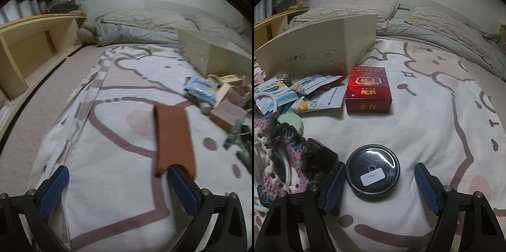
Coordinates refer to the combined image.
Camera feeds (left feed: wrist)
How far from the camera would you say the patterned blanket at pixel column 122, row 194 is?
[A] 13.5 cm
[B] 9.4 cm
[B]
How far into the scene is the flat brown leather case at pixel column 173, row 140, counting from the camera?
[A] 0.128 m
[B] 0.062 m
[A]
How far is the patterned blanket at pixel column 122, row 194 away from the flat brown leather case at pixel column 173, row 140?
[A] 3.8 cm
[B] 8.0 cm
[B]
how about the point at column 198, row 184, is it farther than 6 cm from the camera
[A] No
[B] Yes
[B]
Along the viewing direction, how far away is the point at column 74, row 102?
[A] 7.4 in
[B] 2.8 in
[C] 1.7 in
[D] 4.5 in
[A]
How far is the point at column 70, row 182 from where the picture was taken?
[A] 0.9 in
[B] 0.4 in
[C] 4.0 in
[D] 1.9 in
[C]
